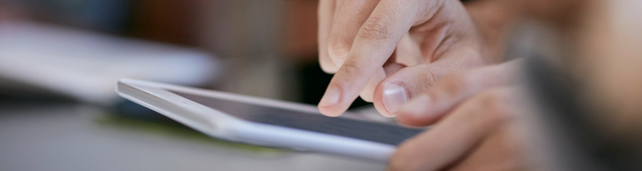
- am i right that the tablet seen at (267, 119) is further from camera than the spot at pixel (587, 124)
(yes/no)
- yes
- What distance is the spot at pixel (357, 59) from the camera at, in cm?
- 32.5 cm
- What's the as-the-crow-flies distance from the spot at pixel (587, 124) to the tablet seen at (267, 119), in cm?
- 15.1 cm
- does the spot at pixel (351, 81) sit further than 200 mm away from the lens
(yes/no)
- yes
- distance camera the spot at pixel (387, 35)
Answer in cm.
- 34.5 cm
